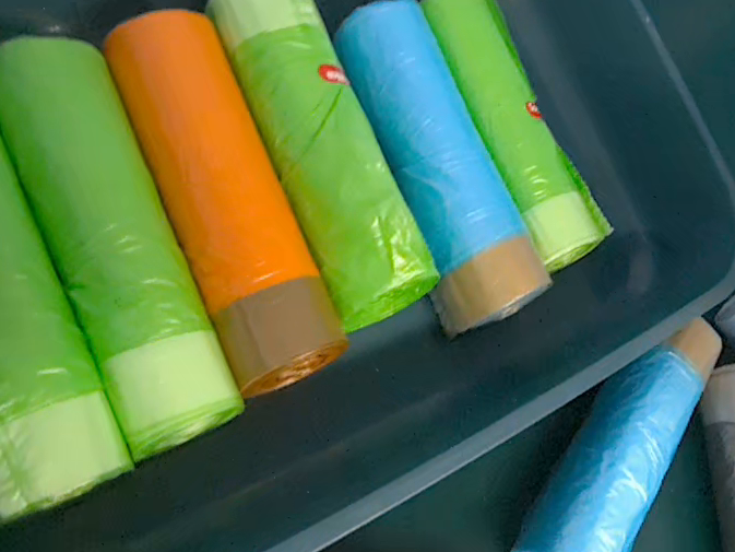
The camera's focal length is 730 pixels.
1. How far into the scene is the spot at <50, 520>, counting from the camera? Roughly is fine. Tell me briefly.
About 0.30 m.
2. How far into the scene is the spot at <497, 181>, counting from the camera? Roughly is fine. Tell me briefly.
About 0.33 m.
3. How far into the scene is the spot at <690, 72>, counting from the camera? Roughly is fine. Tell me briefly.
About 0.46 m.
